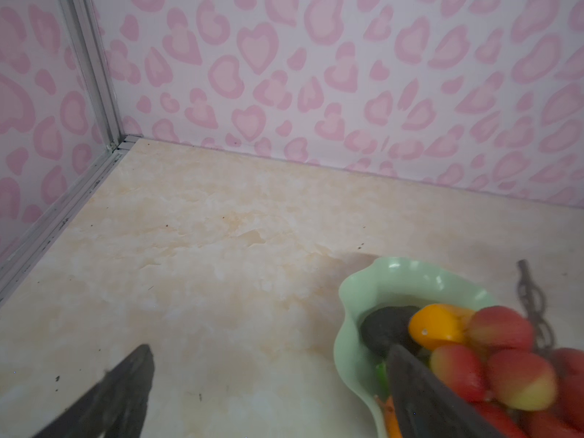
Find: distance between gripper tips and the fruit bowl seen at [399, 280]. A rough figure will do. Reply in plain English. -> From the end effector fingertips to the fruit bowl seen at [399, 280] it is 0.27 meters.
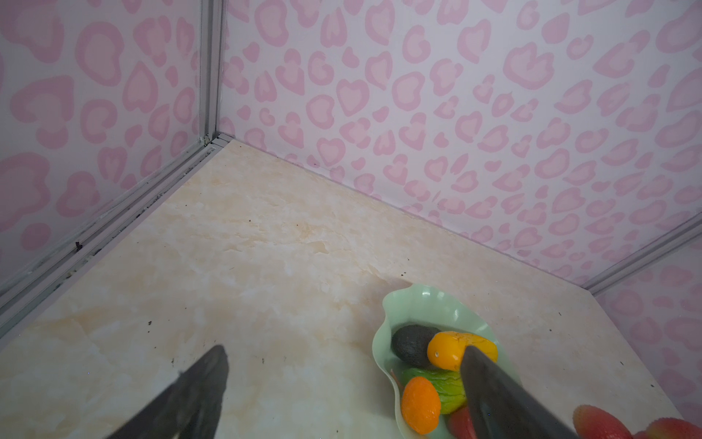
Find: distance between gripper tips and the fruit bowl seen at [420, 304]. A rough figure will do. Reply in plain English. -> From the end effector fingertips to the fruit bowl seen at [420, 304] it is 0.33 meters.
